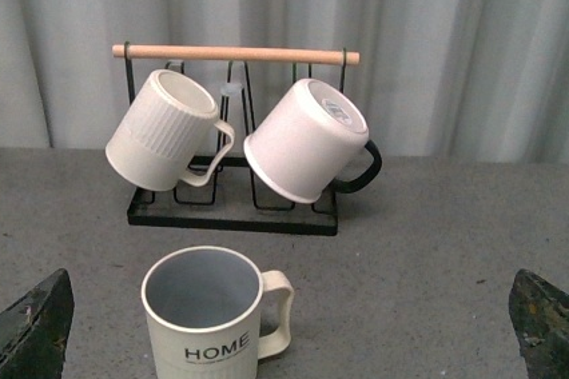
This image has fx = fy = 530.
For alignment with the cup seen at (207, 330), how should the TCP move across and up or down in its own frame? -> Shift 1.1in left and 7.4in down.
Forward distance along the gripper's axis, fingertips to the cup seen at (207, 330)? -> 6.3in or so.
